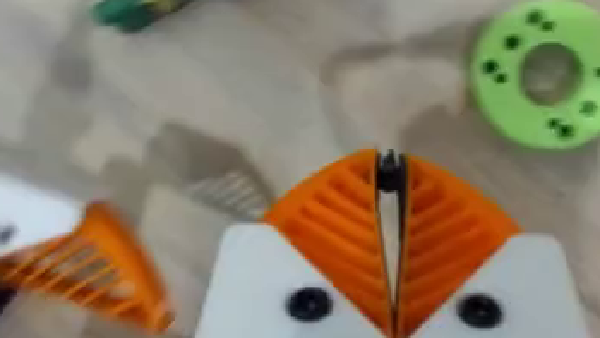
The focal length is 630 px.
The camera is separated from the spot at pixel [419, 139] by 38.5 cm.
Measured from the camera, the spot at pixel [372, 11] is 37.6 cm away.
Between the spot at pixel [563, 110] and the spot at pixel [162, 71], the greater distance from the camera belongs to the spot at pixel [162, 71].
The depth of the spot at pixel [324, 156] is 40.1 cm.
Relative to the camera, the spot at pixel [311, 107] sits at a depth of 39.6 cm.
